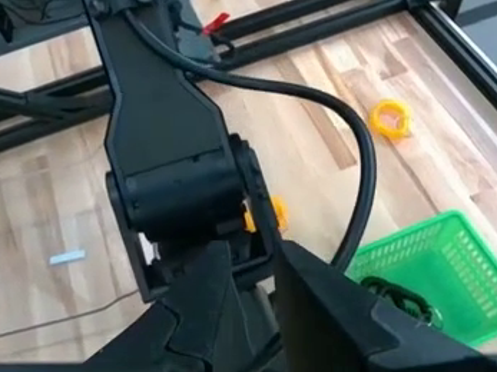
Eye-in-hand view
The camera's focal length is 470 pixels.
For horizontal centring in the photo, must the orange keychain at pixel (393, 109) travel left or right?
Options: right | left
left
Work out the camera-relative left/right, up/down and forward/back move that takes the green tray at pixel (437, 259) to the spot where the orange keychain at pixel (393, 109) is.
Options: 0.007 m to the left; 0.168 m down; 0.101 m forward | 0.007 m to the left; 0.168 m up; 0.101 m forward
0.007 m to the left; 0.168 m up; 0.101 m forward
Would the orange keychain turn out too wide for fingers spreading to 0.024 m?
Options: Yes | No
Yes
